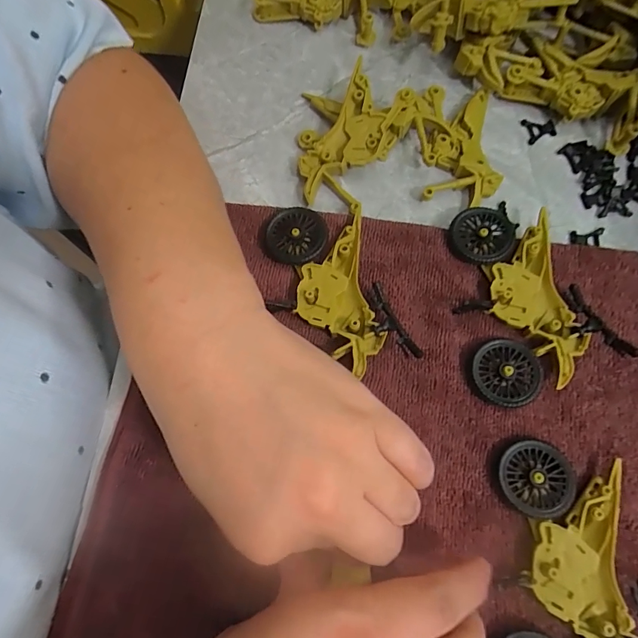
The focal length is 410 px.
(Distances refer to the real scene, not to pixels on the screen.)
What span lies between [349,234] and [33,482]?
20.2cm

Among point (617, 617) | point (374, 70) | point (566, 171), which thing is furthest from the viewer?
point (374, 70)

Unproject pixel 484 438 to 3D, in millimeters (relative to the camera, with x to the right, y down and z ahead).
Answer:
(89, 64, 221)

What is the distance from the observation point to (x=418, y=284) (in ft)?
0.81

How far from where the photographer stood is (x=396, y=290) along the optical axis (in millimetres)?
247

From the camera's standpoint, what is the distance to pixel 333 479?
0.445ft

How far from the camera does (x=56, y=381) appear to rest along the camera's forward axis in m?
0.20

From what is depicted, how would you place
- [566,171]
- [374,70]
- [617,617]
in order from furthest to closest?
[374,70], [566,171], [617,617]

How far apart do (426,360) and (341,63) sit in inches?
9.14

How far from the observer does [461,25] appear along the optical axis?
28.0cm

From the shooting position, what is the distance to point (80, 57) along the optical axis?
0.22 metres

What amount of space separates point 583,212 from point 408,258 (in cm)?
12.5

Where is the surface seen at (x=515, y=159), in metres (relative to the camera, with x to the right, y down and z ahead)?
(0.136, -0.110, 0.284)

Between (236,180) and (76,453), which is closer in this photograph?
(76,453)

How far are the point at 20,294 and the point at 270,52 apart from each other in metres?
0.25

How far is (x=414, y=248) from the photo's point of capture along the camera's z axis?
254 millimetres

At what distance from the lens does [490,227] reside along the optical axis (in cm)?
24.8

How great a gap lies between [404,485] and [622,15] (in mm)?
348

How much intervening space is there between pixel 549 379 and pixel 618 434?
4.3cm

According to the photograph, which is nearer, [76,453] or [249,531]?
[249,531]

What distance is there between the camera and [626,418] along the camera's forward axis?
0.732 feet

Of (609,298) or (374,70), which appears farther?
(374,70)

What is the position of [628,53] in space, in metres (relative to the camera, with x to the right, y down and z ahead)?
(0.213, -0.183, 0.283)
